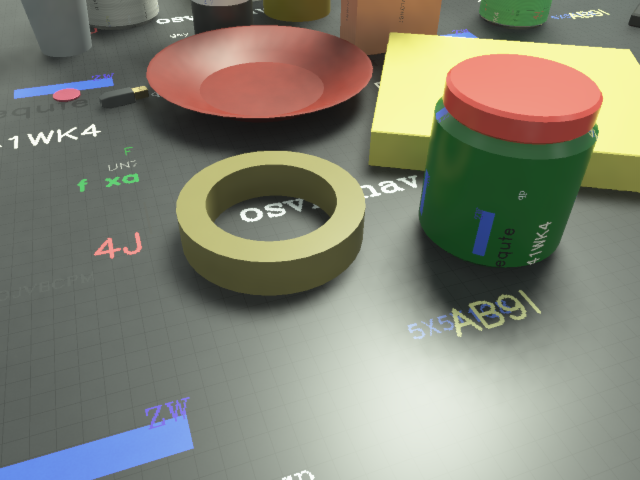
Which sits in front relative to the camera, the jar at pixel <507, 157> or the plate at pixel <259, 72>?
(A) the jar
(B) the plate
A
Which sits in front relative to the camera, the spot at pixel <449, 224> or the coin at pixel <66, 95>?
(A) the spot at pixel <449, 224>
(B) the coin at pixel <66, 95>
A
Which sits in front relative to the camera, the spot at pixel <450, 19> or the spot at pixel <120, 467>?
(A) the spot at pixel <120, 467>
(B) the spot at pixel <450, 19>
A
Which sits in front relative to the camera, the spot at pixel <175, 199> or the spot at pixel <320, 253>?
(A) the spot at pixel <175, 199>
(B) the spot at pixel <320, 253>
B
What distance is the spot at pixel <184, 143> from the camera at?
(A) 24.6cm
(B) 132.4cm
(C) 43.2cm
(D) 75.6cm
C
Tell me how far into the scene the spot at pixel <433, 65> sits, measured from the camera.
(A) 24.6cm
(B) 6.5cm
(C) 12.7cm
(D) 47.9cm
D
